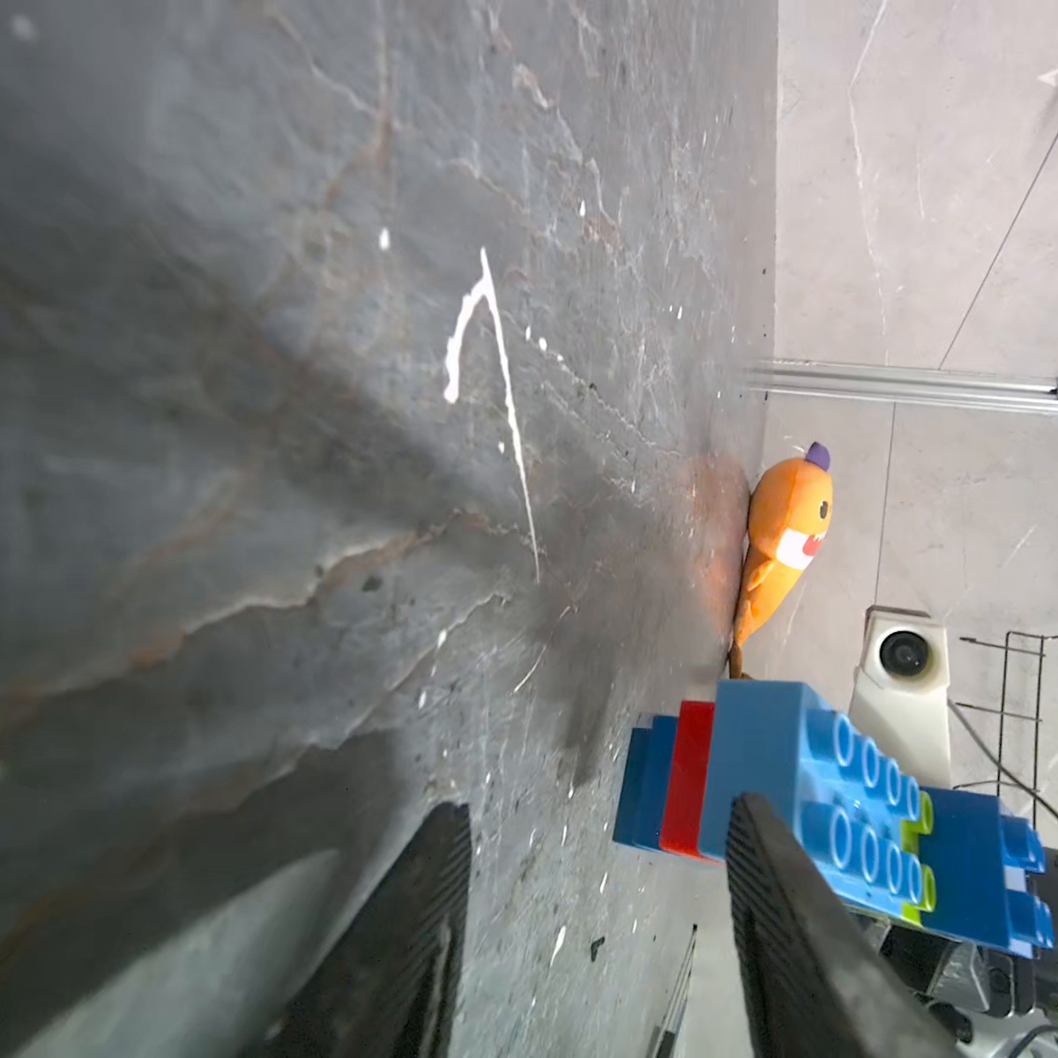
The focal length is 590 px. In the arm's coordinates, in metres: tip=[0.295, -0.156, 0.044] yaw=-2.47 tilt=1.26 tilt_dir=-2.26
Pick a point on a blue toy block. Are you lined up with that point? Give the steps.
Blue toy block: at (808, 798)
Where the gripper would land if it went straight down: (429, 795)
Offset right in the image ≈ 0.050 m
Offset up in the image ≈ -0.023 m
Image right, in the arm's axes = (cos(yaw), sin(yaw)) = (cos(-2.47), sin(-2.47)) = (-0.783, -0.622)
Image up, in the arm's axes = (-sin(yaw), cos(yaw)) = (0.622, -0.783)
Move = offset right * image right + offset up * image up = 0.050 * (-0.783, -0.622) + (-0.023) * (0.622, -0.783) = (-0.053, -0.013) m
Target = tip + move = (0.295, -0.156) + (-0.053, -0.013) = (0.242, -0.169) m
Length of the move = sqrt((-0.053)^2 + (-0.013)^2) = 0.055 m
Lined up (within 0.02 m)? 0.055 >= 0.02, so no
